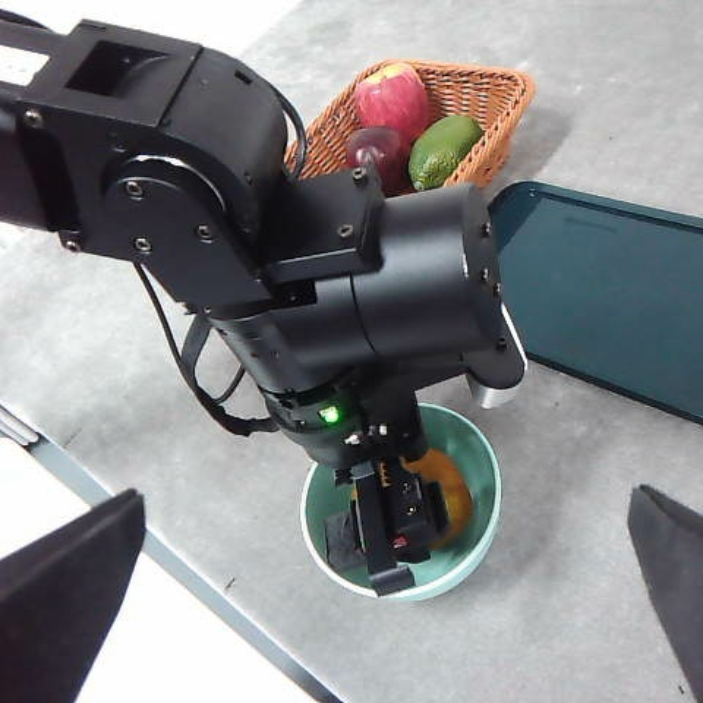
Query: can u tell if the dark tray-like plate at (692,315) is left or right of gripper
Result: Right
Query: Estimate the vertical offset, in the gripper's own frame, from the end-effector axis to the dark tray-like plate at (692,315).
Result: Down by 7.0 cm
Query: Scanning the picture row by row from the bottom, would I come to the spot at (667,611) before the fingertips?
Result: Yes
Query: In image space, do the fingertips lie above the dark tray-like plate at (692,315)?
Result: No
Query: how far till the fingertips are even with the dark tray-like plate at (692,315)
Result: 32.6 cm
